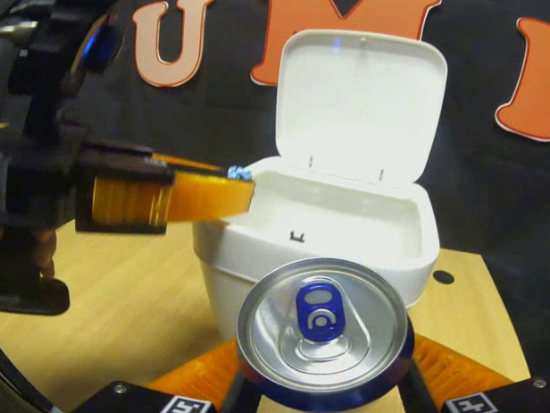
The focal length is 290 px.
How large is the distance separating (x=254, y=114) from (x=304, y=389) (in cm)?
58.6

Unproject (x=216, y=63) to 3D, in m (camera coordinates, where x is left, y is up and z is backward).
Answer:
(0.139, 0.343, -0.537)

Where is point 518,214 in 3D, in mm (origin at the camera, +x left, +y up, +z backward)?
(-536, -16, -467)

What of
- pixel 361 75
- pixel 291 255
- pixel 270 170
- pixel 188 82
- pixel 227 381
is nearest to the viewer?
pixel 227 381

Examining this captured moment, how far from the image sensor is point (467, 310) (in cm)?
42.3

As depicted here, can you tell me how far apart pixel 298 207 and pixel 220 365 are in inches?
11.24

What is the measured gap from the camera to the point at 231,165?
2.278 feet

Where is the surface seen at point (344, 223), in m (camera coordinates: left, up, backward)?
(-0.089, -0.024, -0.361)

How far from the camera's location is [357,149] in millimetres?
323

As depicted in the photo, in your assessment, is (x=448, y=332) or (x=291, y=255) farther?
(x=448, y=332)

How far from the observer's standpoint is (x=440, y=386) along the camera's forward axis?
0.231 ft

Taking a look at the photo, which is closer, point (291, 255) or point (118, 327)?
point (291, 255)

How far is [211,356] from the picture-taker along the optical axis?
0.12 metres

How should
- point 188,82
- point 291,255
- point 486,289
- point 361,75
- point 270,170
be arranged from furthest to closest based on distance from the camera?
point 188,82 → point 486,289 → point 270,170 → point 361,75 → point 291,255

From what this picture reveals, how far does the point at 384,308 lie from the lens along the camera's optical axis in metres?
0.09

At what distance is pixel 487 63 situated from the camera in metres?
0.33

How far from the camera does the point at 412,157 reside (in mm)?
294

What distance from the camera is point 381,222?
33.1 centimetres

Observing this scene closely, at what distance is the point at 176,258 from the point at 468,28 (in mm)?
762

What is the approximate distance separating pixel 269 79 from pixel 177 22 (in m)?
0.30

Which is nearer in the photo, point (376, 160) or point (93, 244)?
point (376, 160)

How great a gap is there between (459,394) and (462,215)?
1.949 feet

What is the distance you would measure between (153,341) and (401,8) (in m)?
0.74
